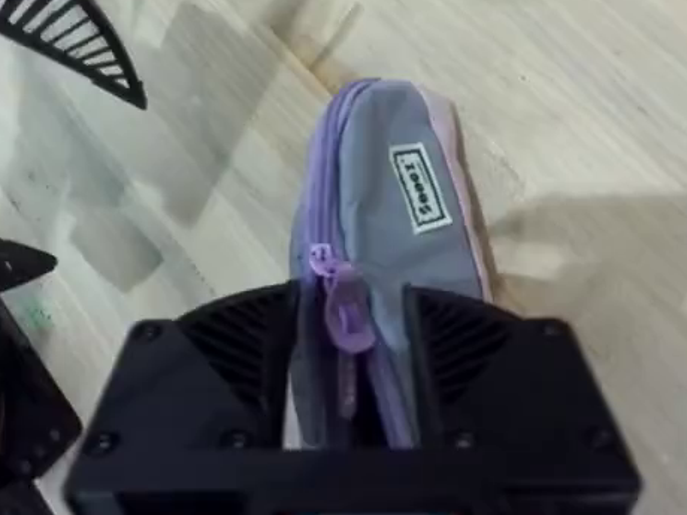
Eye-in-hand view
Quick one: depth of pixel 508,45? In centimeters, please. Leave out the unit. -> 27.4
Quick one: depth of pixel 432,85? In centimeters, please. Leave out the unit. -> 28.9
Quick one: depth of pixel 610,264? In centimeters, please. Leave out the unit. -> 26.3
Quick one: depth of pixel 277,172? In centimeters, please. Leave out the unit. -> 32.5
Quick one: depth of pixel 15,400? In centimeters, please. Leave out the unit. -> 39.9
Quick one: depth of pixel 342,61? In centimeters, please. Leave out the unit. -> 30.6
